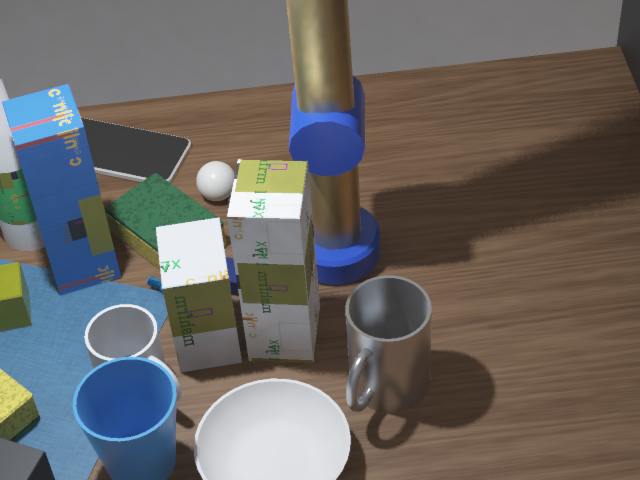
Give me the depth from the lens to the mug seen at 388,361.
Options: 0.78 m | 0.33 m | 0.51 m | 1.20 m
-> 1.20 m
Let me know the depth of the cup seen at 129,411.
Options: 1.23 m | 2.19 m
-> 1.23 m
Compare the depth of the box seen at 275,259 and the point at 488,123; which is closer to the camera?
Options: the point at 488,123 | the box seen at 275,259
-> the box seen at 275,259
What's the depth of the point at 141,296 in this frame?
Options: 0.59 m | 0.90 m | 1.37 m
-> 1.37 m
